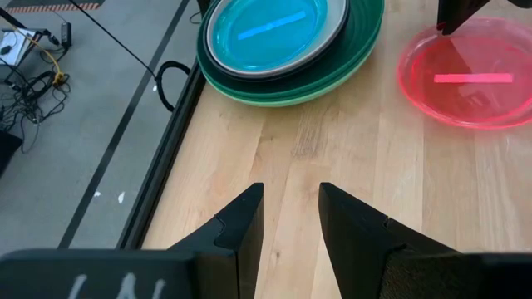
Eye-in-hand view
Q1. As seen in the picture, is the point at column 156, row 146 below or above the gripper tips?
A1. above

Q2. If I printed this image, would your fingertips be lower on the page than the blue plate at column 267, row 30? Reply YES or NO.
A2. YES

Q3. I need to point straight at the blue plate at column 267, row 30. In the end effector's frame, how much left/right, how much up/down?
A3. left 1.3cm and up 8.7cm

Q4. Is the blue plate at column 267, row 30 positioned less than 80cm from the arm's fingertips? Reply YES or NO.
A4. YES

